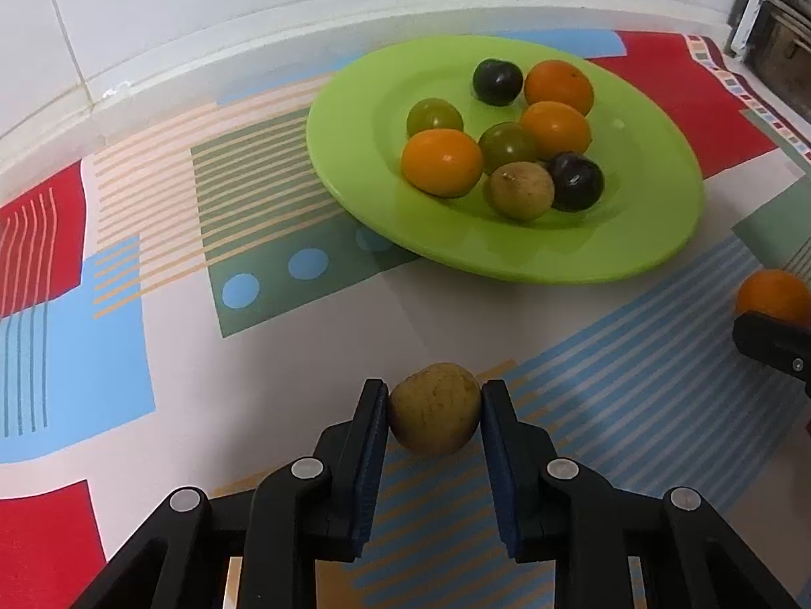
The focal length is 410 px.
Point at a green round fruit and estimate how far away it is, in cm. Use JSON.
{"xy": [433, 111], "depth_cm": 18.9}
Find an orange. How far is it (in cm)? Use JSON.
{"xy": [440, 160], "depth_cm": 16.7}
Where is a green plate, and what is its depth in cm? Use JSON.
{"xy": [649, 208], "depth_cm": 18.1}
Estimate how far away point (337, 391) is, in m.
0.138
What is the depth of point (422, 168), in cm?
16.9
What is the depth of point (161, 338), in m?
0.143
